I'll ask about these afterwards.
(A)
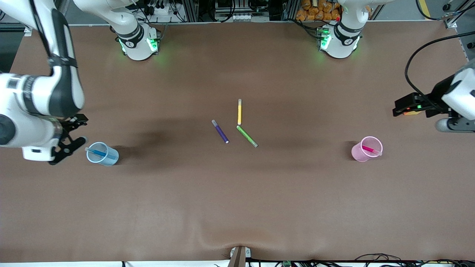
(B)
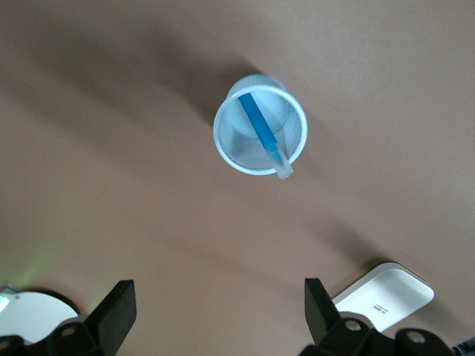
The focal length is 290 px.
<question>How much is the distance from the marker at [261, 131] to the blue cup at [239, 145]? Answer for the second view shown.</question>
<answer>about 4.6 centimetres</answer>
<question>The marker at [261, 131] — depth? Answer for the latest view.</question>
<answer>about 29.8 centimetres</answer>
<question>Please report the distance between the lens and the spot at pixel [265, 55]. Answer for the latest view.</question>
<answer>about 32.8 centimetres</answer>
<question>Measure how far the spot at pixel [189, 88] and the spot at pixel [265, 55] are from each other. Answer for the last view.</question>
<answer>about 9.9 centimetres</answer>
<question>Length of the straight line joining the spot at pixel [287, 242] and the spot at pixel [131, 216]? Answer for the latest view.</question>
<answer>about 25.3 centimetres</answer>
